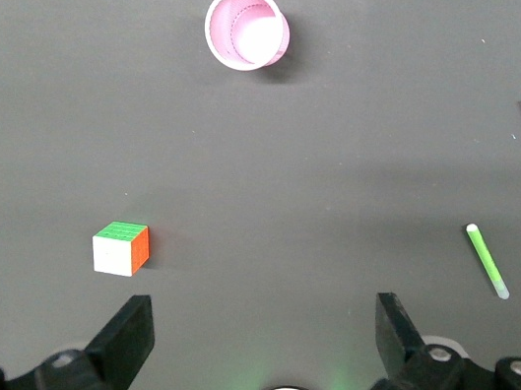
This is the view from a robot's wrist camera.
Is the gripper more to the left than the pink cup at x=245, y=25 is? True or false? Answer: False.
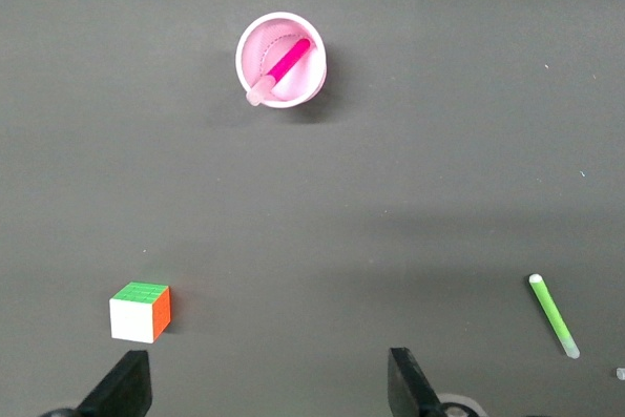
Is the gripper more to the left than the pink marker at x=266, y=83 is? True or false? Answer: False.
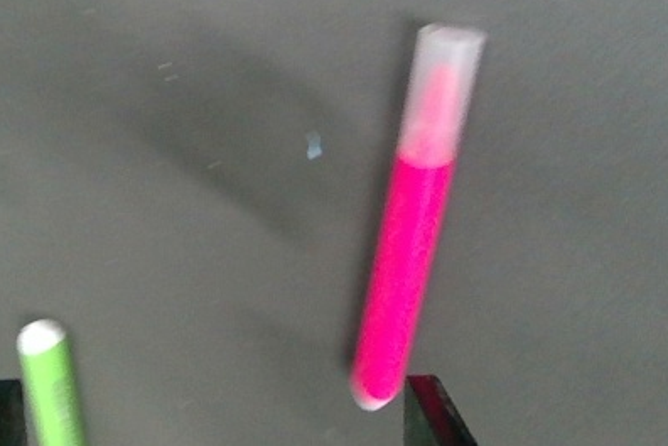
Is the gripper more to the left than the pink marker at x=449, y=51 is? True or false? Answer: True.
